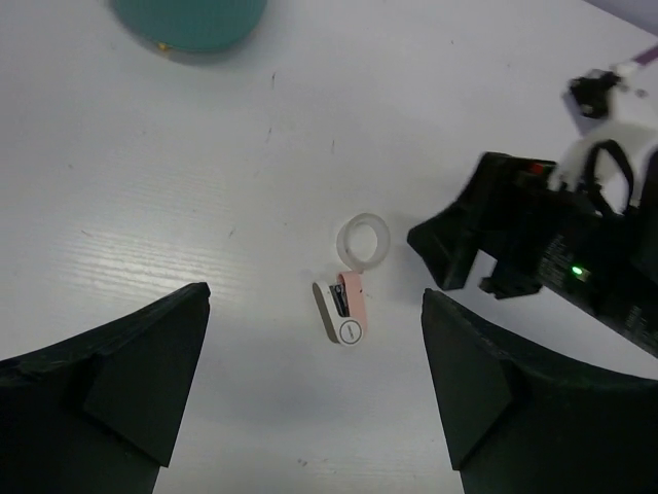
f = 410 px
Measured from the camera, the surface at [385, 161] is 41.9cm away.
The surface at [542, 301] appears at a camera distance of 45.5cm.
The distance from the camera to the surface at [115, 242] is 33.1cm.
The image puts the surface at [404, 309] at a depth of 40.2cm.
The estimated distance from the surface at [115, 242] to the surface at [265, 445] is 21.3cm.
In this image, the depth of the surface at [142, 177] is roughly 34.4cm.
